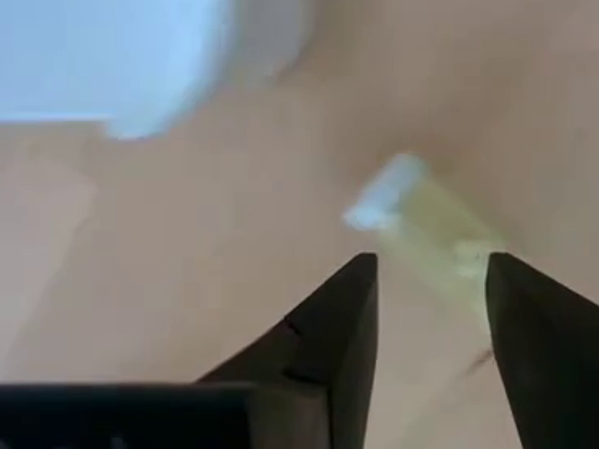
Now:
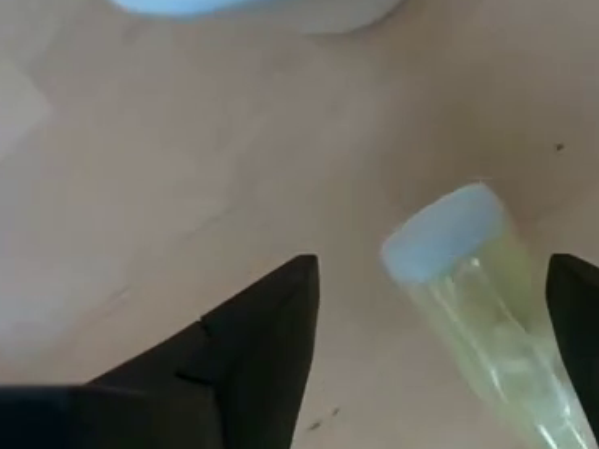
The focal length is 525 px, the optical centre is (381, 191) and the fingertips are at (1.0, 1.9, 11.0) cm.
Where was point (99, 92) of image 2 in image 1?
[125, 168]
